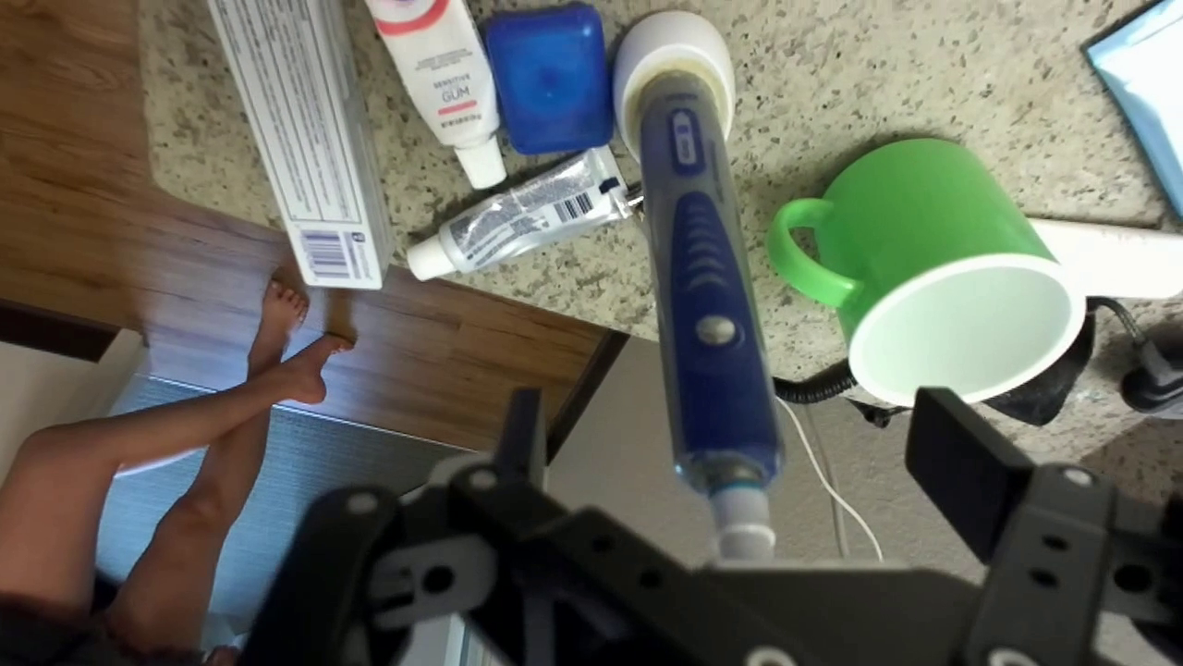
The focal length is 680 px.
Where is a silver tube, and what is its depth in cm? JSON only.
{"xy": [527, 217], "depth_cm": 29.8}
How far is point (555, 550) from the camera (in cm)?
9.0
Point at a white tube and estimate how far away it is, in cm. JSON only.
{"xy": [445, 80], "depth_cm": 25.5}
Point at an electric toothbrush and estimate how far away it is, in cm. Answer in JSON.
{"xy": [706, 268], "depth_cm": 17.0}
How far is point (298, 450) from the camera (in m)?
2.080
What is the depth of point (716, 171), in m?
0.197
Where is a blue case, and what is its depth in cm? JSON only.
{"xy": [549, 80], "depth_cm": 24.6}
